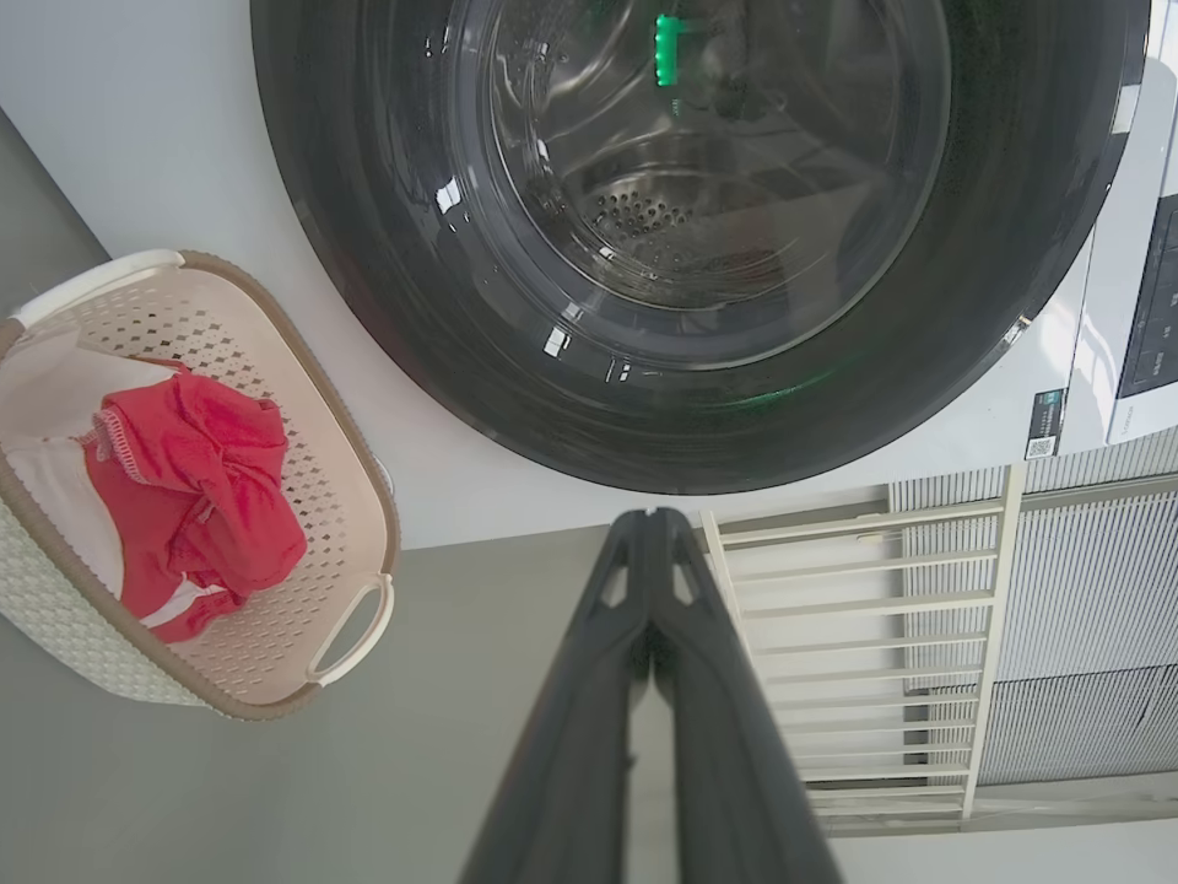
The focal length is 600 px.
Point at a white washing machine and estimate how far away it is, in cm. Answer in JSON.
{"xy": [739, 259], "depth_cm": 41.8}
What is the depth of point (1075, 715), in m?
2.034
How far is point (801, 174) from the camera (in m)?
0.380
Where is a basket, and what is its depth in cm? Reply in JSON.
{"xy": [166, 305], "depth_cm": 41.1}
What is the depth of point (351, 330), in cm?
45.3
